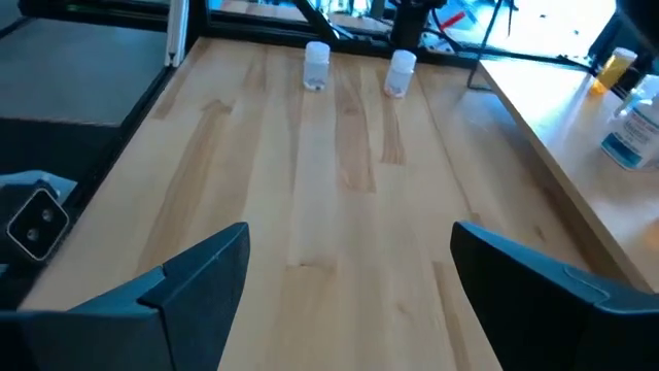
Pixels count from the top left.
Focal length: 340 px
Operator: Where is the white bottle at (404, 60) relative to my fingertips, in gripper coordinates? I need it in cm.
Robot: 9.2 right / 5.5 up / 40.6 forward
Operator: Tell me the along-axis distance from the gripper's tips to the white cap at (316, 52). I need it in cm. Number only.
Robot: 39.2
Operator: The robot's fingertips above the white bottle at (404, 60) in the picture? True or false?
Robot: False
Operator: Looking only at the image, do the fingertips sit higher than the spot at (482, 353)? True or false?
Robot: True
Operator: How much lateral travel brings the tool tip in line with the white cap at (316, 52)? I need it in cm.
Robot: 2.9 left
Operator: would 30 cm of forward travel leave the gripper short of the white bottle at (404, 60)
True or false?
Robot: True
